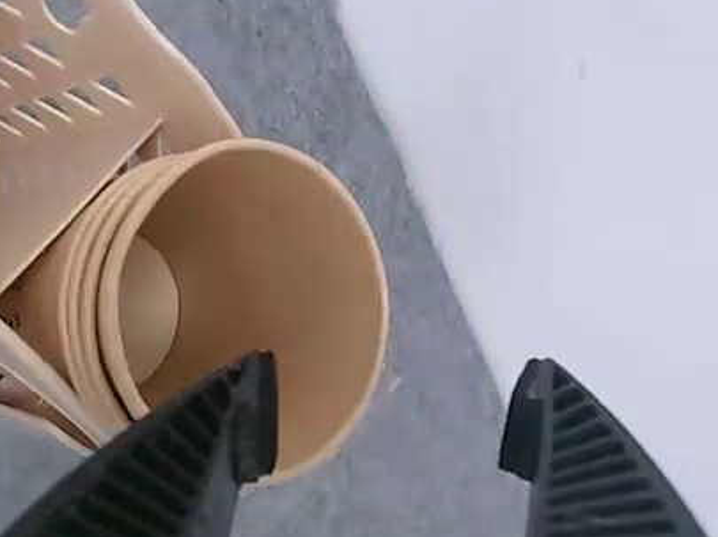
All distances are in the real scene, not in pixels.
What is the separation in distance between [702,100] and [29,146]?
30.5cm

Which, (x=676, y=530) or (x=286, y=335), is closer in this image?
(x=676, y=530)

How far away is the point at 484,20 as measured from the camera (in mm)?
419

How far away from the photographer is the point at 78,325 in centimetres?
16.3

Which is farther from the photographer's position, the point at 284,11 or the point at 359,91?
the point at 359,91

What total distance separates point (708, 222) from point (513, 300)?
14.4 centimetres

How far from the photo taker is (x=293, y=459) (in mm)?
185

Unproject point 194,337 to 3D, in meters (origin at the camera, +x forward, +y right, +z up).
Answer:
(0.243, -0.050, -0.021)

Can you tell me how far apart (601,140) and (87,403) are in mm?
334

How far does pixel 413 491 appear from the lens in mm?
514

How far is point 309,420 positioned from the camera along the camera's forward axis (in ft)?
0.64

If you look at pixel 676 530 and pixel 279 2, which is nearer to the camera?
pixel 676 530

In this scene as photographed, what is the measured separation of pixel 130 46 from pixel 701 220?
334mm

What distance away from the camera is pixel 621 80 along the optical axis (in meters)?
0.40

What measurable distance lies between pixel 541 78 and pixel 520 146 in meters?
0.04

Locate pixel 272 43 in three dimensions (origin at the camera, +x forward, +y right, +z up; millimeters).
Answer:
(425, -47, 121)

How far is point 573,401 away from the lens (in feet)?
0.38

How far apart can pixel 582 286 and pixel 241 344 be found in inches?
12.49

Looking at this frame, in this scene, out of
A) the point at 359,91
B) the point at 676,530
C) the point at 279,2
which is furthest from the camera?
the point at 359,91

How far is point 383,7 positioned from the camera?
0.45 meters

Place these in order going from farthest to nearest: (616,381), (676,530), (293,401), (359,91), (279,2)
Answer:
(616,381) > (359,91) > (279,2) > (293,401) > (676,530)

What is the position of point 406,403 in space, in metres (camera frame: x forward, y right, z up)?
(0.511, 0.030, -0.086)

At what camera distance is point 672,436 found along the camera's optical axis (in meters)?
0.53
